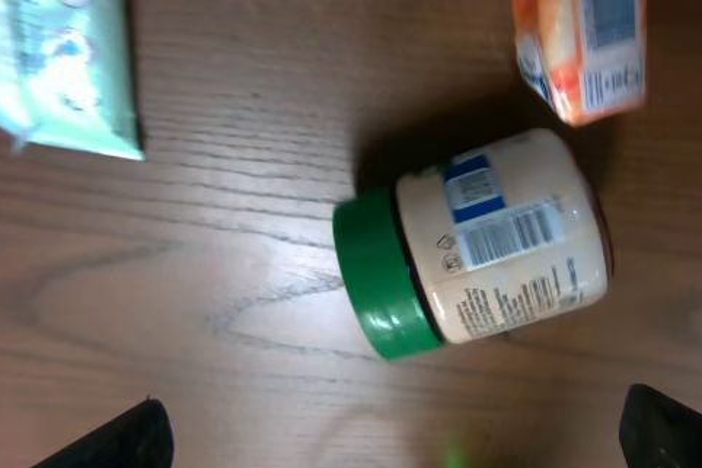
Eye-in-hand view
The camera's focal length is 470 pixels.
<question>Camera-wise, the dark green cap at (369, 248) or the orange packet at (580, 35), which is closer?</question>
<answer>The orange packet.</answer>
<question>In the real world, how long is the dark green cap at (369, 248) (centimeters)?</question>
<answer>~5.5 centimeters.</answer>
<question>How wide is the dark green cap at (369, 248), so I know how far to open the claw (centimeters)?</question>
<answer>~2.1 centimeters.</answer>
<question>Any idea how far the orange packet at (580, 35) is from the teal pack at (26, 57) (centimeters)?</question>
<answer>~17.2 centimeters.</answer>
